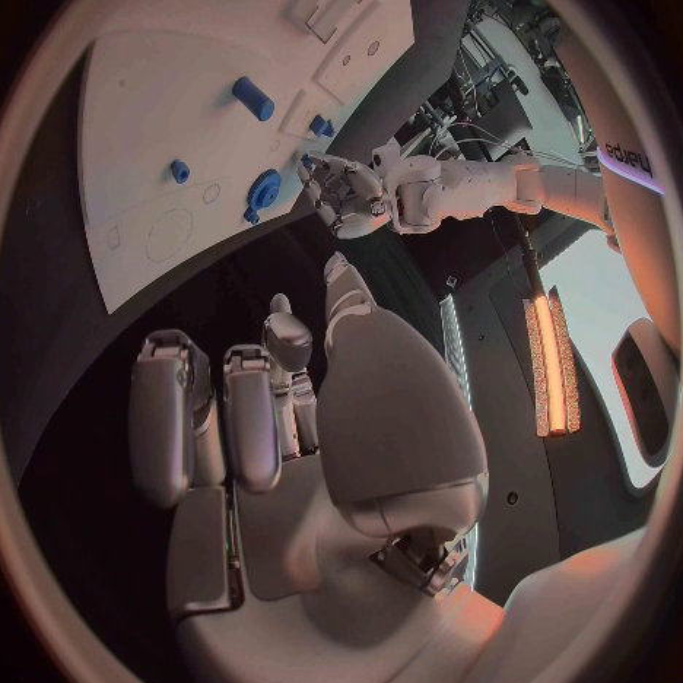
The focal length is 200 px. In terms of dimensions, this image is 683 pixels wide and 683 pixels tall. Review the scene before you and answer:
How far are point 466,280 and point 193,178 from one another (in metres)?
3.71

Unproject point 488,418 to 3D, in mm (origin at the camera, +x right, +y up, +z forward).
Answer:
(1427, -597, 1558)

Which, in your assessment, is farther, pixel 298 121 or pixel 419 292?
pixel 419 292

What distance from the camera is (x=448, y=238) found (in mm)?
2729

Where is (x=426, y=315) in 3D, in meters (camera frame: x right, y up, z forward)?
(1.134, 0.268, 2.470)

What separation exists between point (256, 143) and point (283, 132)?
0.135 feet

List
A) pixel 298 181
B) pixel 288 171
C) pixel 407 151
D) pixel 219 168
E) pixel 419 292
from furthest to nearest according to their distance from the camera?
pixel 419 292 → pixel 407 151 → pixel 298 181 → pixel 288 171 → pixel 219 168

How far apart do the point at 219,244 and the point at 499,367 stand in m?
2.44

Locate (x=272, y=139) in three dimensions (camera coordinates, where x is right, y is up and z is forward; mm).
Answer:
(-87, 207, 190)

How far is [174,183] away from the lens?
0.393ft

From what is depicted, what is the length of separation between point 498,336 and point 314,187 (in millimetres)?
2566

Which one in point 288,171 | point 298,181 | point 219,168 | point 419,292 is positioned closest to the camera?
point 219,168

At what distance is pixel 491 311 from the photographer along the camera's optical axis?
222.9cm

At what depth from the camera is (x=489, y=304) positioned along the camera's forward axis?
2.31m

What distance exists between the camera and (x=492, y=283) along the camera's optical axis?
96.84 inches

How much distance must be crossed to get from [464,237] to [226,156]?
3514mm

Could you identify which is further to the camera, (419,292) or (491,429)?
(419,292)

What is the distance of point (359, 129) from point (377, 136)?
17.4 cm

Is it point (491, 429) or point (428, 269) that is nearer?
point (491, 429)

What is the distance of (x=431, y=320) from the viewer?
2525 millimetres

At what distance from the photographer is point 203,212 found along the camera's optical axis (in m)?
0.19

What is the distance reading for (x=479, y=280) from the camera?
8.922 feet

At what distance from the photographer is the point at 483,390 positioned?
174.8cm
